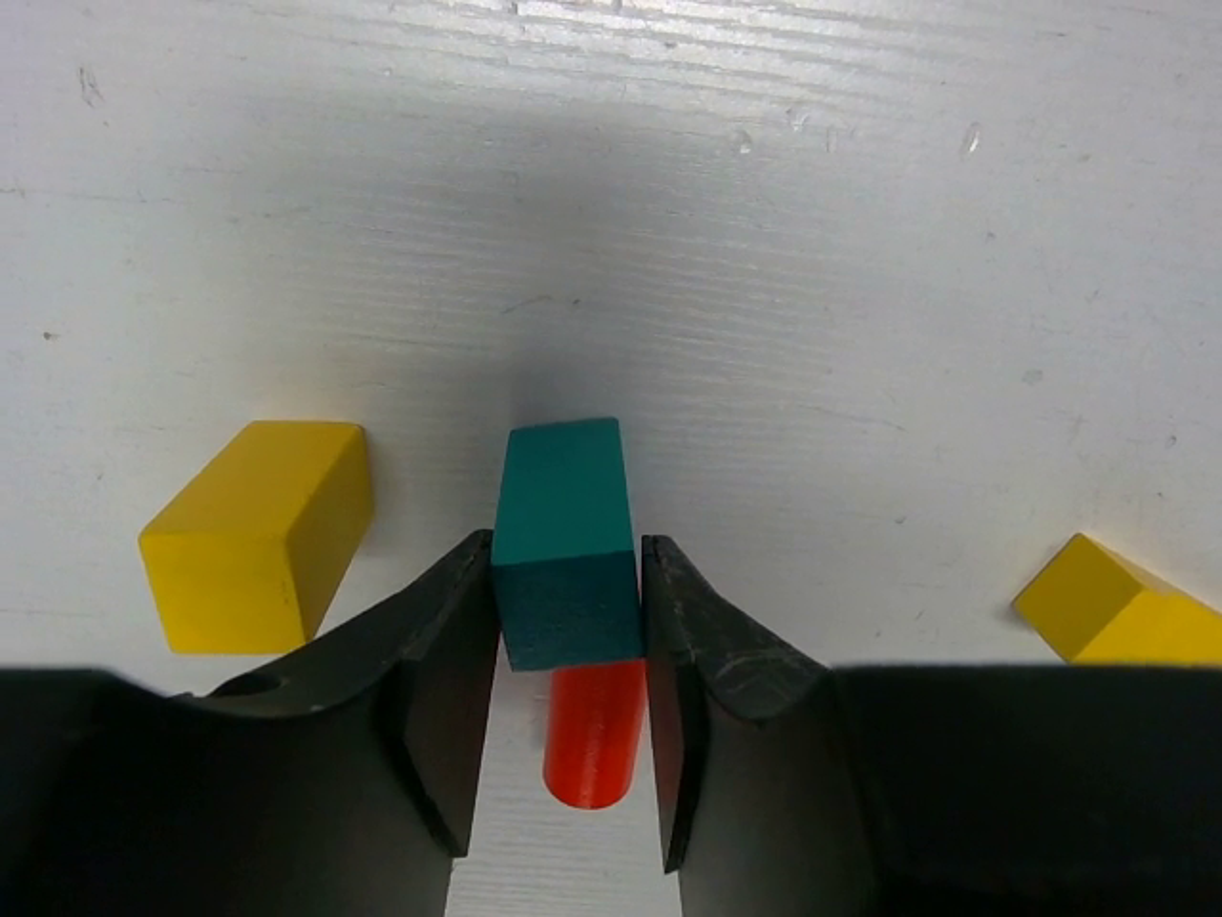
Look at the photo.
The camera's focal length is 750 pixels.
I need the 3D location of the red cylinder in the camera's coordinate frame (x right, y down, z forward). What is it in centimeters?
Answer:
(0.0, 6.0, 17.9)
